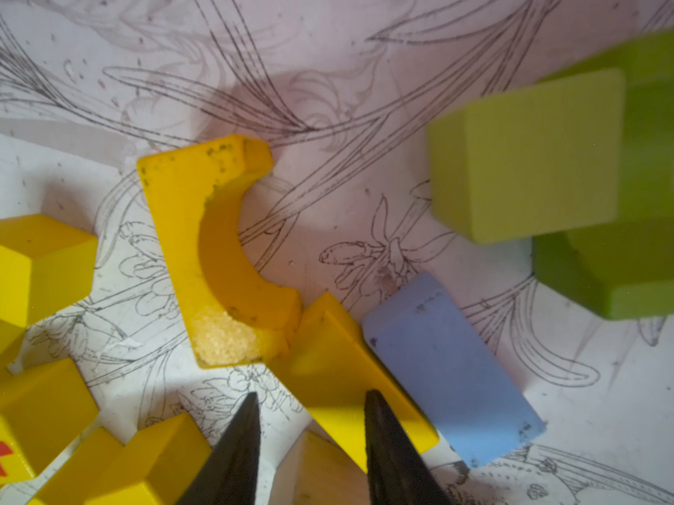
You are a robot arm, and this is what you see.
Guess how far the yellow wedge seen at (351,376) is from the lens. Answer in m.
0.096 meters
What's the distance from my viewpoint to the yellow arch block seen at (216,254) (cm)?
8.1 centimeters
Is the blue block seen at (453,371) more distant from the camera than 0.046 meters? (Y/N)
Y
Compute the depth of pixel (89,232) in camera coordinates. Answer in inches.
4.0 inches
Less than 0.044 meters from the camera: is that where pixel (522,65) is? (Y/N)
N
